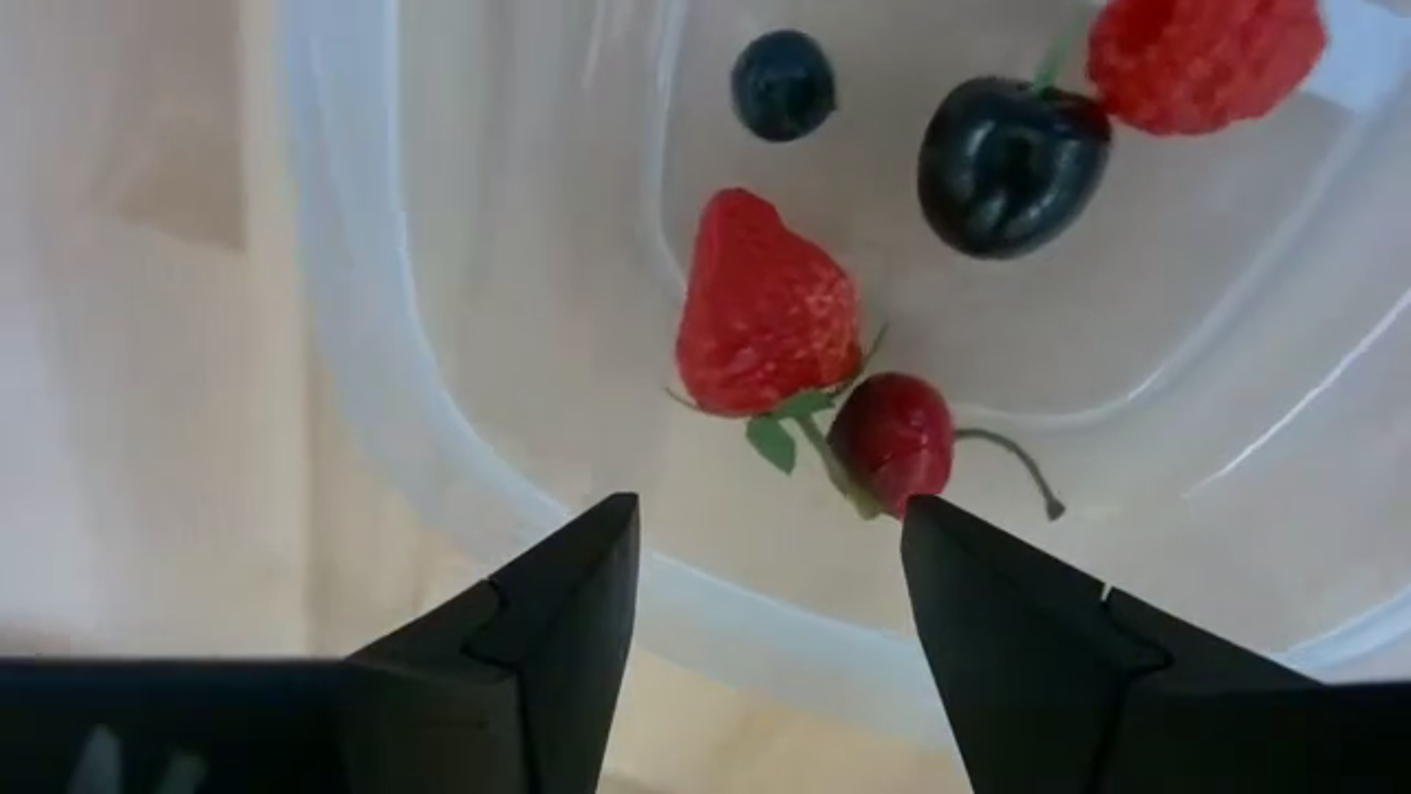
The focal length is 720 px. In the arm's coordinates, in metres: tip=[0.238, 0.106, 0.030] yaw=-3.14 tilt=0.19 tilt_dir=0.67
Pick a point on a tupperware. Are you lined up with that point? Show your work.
Tupperware: pixel (442, 420)
Going straight down, the gripper lands at: (791, 409)
Error right in the image ≈ -0.077 m
Error up in the image ≈ -0.008 m
Image right, in the arm's axes = (cos(yaw), sin(yaw)) = (cos(-3.14), sin(-3.14)) = (-1.000, -0.002)
Image up, in the arm's axes = (-sin(yaw), cos(yaw)) = (0.002, -1.000)
Move = error right × image right + error up × image up = -0.077 × (-1.000, -0.002) + (-0.008) × (0.002, -1.000) = (0.077, 0.008) m
Goal = tip + move = (0.238, 0.106) + (0.077, 0.008) = (0.315, 0.114) m
Length of the move = √(0.077² + 0.008²) = 0.077 m
Lined up (within 0.02 m)? 0.077 ≥ 0.02, so no
